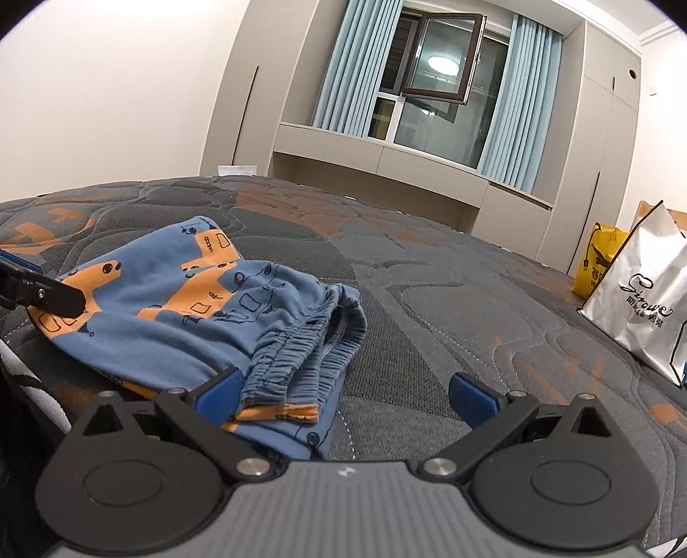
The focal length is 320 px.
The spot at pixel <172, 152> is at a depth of 160.3 centimetres.
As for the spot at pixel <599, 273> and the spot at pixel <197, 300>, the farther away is the spot at pixel <599, 273>.
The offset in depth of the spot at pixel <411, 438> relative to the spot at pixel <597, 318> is -39.0 centimetres.
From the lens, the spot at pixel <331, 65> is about 192.7 centimetres away.
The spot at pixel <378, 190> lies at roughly 202.0 centimetres from the camera.
